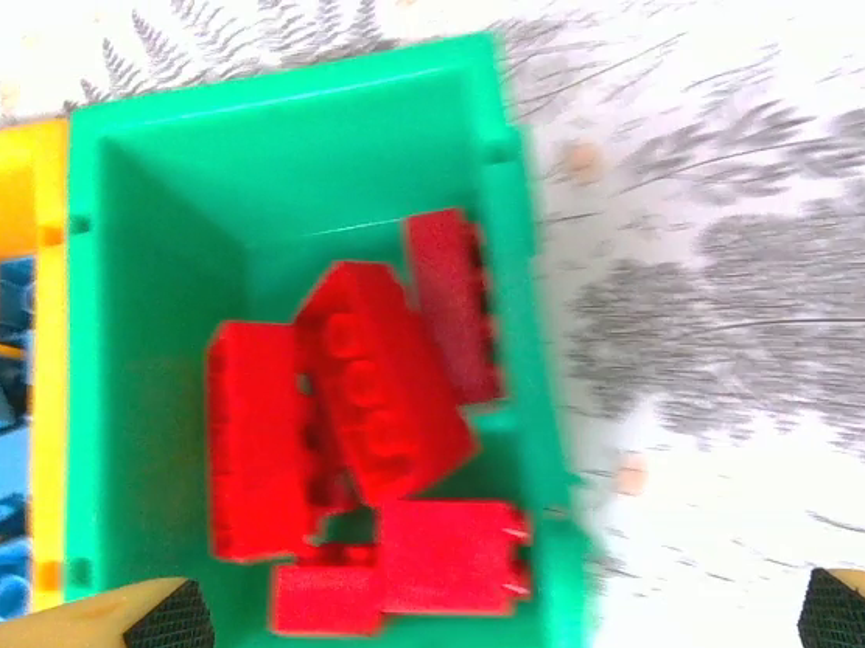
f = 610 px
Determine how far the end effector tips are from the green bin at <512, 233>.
8 cm
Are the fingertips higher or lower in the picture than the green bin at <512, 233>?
lower
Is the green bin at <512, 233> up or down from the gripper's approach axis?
up
